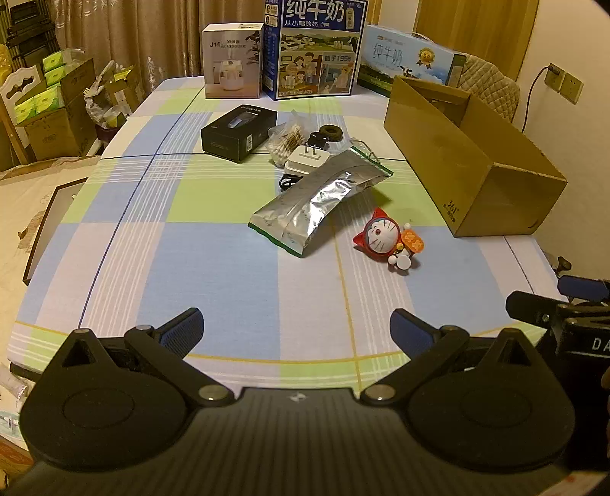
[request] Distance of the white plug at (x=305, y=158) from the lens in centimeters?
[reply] approx. 42 cm
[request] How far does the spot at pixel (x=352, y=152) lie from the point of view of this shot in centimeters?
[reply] approx. 40 cm
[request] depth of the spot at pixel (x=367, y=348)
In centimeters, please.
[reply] approx. 26 cm
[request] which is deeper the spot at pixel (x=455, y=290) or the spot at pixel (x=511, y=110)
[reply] the spot at pixel (x=511, y=110)
